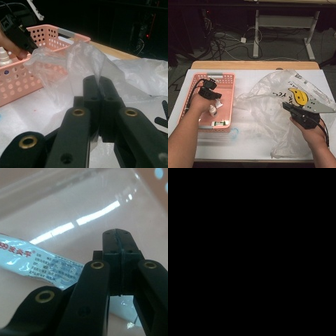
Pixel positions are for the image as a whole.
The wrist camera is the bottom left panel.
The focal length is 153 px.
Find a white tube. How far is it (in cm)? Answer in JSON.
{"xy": [29, 258], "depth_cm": 10.1}
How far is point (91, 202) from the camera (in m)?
0.130
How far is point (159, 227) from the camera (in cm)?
13.2
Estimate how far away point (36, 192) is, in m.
0.125
